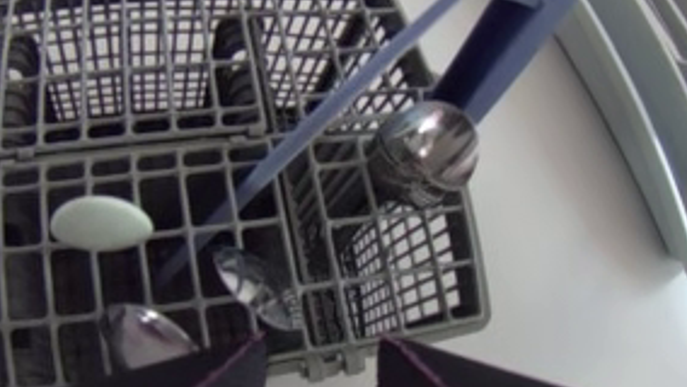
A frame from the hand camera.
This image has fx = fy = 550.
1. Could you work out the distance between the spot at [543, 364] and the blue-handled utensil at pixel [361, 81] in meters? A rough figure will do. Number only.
0.25
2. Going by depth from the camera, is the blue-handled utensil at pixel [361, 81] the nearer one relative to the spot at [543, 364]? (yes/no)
Yes
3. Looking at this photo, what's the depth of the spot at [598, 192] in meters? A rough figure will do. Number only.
0.38
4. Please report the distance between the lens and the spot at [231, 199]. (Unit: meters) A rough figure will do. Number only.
0.16
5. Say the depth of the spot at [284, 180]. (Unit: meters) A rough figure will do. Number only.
0.17
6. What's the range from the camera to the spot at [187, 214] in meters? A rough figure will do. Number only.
0.16
